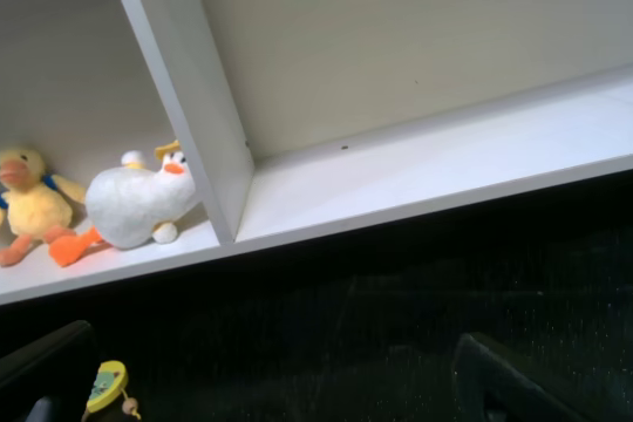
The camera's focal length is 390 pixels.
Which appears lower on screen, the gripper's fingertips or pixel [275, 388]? pixel [275, 388]
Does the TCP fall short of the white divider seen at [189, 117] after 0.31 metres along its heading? no
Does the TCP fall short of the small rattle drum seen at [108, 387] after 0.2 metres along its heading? no
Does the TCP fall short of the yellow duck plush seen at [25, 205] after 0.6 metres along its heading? no
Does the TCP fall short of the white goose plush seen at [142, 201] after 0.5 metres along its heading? no
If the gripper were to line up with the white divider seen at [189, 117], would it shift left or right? left
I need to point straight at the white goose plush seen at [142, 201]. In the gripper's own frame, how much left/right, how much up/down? left: 5.0 inches, down: 3.0 inches
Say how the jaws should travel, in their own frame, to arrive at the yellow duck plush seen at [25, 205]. left: 11.4 inches, down: 4.7 inches, forward: 11.8 inches
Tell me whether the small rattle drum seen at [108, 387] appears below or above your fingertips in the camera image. below
